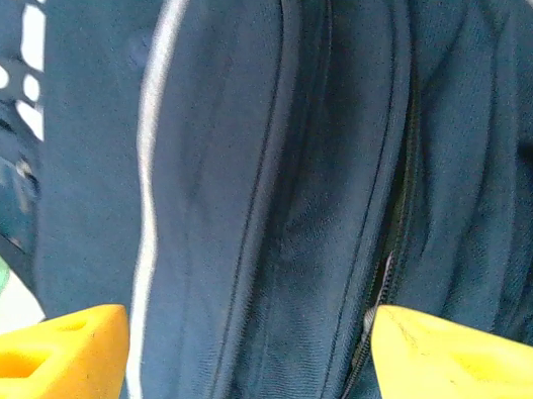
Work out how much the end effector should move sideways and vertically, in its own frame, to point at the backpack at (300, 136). 0.016 metres to the right, 0.029 metres up.
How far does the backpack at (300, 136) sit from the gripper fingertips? 0.062 metres.
